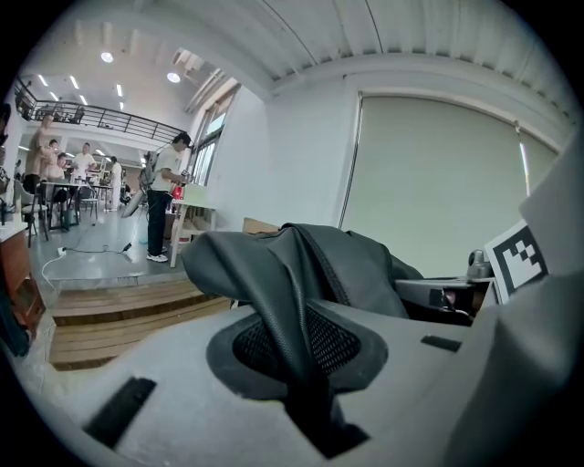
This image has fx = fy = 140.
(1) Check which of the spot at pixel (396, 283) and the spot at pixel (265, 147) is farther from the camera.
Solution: spot at pixel (265, 147)
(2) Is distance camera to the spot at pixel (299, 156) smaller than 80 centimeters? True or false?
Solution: False
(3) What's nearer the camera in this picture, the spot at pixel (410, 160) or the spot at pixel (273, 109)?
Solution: spot at pixel (410, 160)
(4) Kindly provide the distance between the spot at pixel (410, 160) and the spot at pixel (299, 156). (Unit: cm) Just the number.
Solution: 95.7
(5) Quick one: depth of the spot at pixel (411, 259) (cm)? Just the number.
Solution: 85.2
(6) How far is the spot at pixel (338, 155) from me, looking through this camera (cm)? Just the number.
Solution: 96.9
